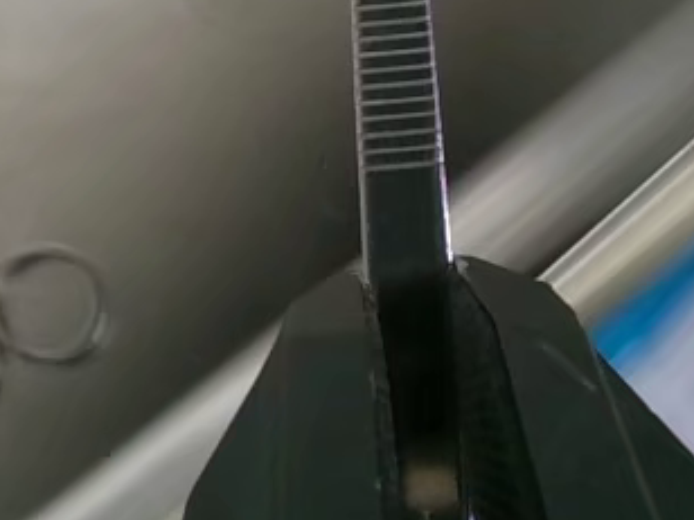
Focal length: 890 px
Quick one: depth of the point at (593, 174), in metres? Maybe 0.203 metres.
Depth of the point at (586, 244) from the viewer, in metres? Roughly 0.195 metres from the viewpoint.
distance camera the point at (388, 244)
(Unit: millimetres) It's about 97 millimetres away.
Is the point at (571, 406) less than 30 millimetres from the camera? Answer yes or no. no
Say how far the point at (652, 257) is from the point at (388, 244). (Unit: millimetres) Best guess: 116 millimetres.
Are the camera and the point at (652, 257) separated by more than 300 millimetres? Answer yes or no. no
